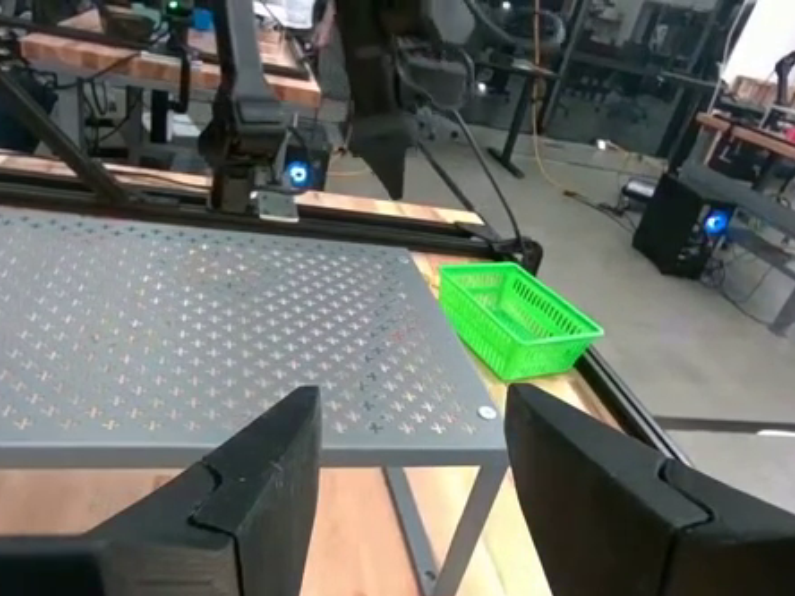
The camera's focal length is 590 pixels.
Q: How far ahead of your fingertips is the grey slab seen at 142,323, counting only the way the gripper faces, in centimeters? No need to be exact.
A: 18 cm
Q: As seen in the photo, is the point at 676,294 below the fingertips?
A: no
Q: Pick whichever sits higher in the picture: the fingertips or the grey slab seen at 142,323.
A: the grey slab seen at 142,323
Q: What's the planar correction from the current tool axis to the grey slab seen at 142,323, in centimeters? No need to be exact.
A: 13 cm to the left, 5 cm down
